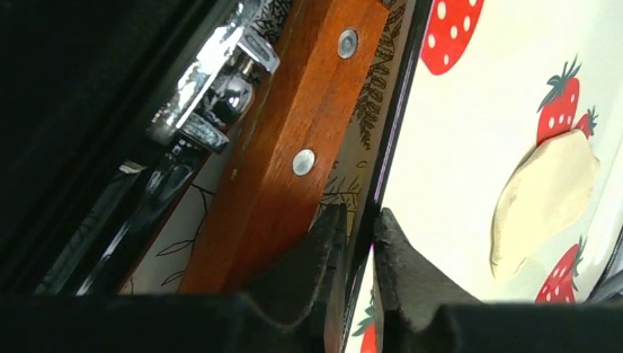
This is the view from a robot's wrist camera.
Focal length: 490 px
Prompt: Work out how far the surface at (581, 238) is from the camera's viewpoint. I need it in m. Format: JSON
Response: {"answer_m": 0.353}

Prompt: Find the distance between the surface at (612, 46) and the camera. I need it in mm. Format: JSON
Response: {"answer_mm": 259}

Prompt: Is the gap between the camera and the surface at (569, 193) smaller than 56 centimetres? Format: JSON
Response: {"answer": true}

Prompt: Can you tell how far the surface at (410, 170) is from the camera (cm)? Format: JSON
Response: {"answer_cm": 17.2}

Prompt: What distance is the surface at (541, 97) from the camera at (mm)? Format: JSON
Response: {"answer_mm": 222}

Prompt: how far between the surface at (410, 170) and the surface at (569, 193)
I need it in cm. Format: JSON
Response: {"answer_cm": 17.0}

